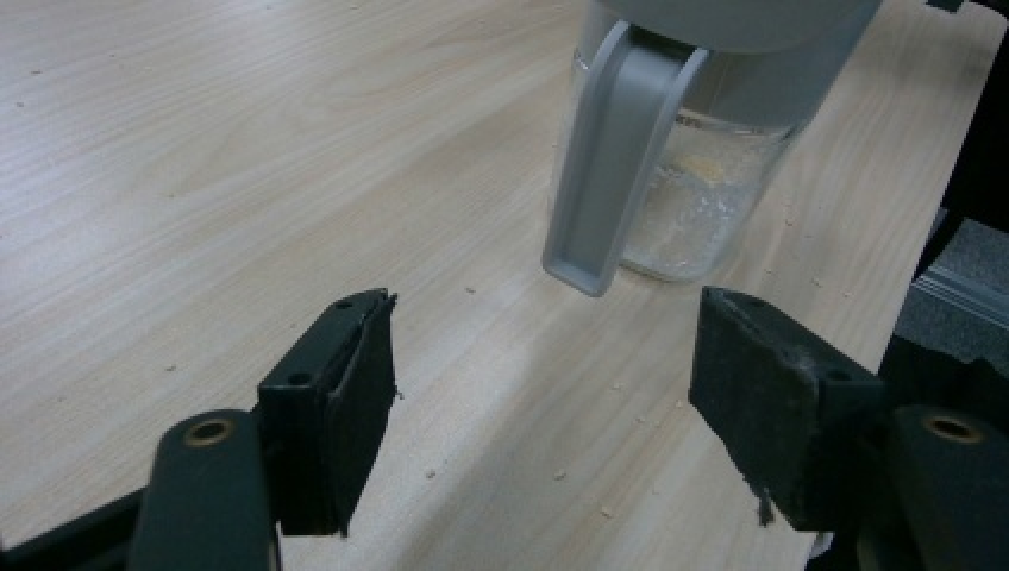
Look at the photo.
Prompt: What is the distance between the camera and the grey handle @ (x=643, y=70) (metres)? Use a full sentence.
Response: Looking through the camera, the grey handle @ (x=643, y=70) is about 0.120 metres away.

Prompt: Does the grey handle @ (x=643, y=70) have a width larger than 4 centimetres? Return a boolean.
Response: false

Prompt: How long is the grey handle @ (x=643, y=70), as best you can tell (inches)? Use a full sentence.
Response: The real-world length of the grey handle @ (x=643, y=70) comes to approximately 2.7 inches.

